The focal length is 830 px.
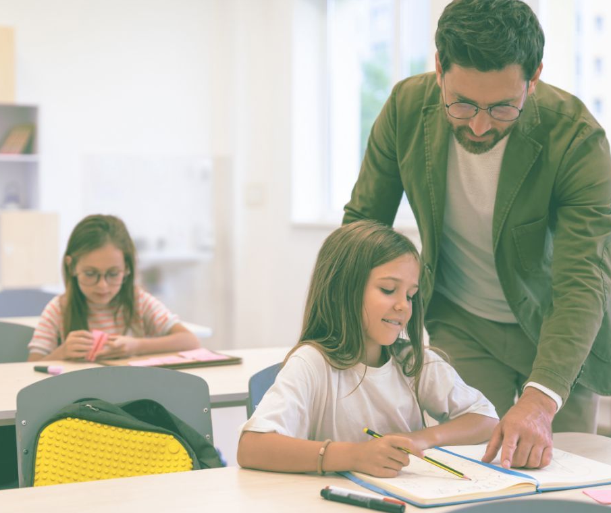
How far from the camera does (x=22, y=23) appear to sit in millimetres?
5515

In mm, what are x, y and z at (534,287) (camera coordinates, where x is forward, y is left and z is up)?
(1772, -487, -65)

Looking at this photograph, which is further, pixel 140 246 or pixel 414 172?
pixel 140 246

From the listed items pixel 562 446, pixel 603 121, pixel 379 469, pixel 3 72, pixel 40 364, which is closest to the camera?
pixel 379 469

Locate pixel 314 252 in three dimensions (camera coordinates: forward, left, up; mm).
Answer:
(5461, -58, 29)

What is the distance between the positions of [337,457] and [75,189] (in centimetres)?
480

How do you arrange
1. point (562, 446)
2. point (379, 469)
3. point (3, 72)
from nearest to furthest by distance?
point (379, 469), point (562, 446), point (3, 72)

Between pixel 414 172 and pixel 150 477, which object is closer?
pixel 150 477

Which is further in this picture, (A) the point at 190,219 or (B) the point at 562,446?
(A) the point at 190,219

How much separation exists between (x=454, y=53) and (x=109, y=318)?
1.64m

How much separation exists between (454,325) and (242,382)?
60cm

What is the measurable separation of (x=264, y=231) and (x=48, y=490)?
4736 millimetres

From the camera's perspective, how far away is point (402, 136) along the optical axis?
185cm

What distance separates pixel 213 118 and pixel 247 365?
416 cm

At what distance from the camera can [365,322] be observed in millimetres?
1562

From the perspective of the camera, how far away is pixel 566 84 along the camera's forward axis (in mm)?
4057

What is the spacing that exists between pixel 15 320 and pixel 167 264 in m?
2.50

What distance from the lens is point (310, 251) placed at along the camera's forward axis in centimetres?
550

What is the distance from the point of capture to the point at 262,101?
5934 mm

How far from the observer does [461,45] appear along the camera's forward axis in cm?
146

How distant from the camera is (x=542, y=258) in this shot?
1.76 meters

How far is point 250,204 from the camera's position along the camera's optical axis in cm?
600

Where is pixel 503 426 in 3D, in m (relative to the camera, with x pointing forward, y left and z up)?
(1.34, -0.32, -0.28)
